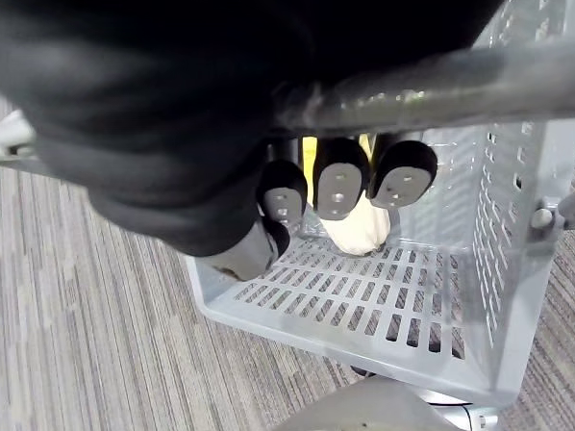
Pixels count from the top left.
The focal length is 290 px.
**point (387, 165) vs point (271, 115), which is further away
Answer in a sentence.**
As for point (387, 165) and point (271, 115), the farther away is point (387, 165).

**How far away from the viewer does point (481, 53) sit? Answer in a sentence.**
Point (481, 53) appears at a camera distance of 51mm.

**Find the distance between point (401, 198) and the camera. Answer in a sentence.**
Point (401, 198) is at a depth of 106mm.

